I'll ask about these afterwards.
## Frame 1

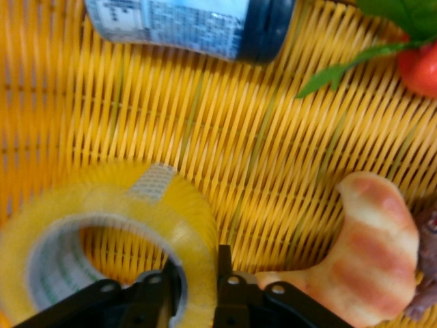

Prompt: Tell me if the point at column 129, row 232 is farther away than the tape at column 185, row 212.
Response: Yes.

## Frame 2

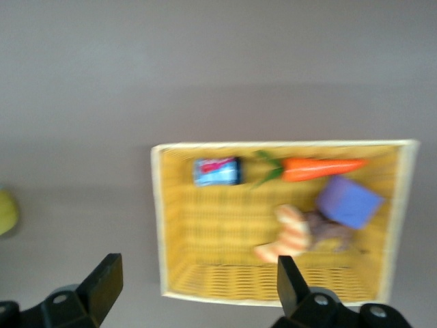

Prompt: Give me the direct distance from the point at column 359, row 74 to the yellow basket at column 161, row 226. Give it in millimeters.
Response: Approximately 406 millimetres.

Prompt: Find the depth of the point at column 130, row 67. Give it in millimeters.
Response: Approximately 443 millimetres.

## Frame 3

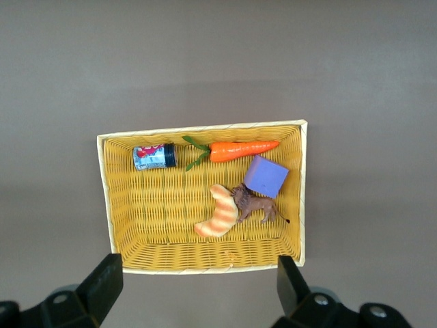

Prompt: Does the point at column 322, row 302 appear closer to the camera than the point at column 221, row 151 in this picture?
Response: Yes.

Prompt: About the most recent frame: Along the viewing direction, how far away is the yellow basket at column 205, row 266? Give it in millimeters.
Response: Approximately 535 millimetres.

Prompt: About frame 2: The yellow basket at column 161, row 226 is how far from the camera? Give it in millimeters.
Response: Approximately 429 millimetres.

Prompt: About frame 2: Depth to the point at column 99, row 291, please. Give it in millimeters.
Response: Approximately 121 millimetres.

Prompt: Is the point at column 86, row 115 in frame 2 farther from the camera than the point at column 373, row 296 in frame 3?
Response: No.

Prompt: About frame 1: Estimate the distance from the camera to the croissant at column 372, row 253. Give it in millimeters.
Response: Approximately 150 millimetres.

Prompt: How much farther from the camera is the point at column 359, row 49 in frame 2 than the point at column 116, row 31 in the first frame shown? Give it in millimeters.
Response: 313 millimetres.

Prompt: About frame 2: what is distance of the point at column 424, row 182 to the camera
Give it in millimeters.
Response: Approximately 459 millimetres.

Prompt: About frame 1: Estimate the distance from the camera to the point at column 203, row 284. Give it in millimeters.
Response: Approximately 129 millimetres.

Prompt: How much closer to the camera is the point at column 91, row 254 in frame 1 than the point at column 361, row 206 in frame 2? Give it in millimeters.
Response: 219 millimetres.

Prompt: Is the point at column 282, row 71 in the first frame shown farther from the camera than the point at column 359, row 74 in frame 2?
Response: No.

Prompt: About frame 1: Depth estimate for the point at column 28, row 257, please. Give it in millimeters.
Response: Approximately 126 millimetres.

